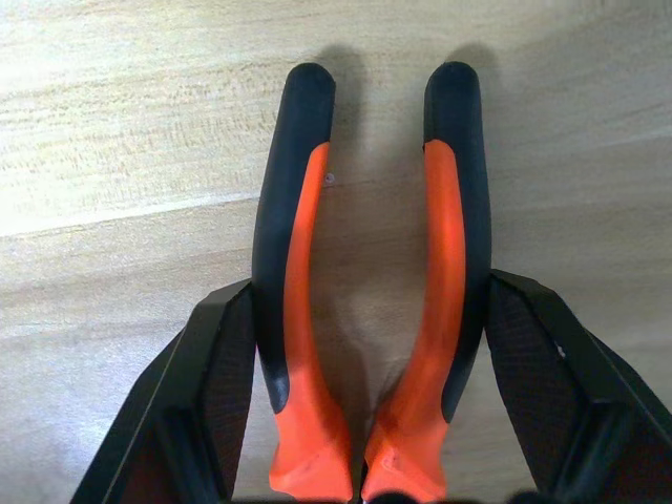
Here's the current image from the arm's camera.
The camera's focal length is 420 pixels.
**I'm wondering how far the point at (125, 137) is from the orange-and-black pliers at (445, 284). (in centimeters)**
I'd say 8.9 cm.

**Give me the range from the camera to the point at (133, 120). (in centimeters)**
10.8 cm.

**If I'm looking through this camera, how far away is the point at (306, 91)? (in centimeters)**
Estimated at 9.2 cm.

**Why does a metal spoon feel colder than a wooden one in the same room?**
Metal conducts heat away from your hand faster than wood does.

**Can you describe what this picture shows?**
A robot gripper's dark fingers are on either side of the orange and black handles of a hand tool on a wooden surface.

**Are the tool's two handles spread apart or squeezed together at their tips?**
The handles are spread apart at their tips.

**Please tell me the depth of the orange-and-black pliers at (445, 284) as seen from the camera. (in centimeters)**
That's 9.0 cm.

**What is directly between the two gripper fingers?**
the handles of a pair of pliers

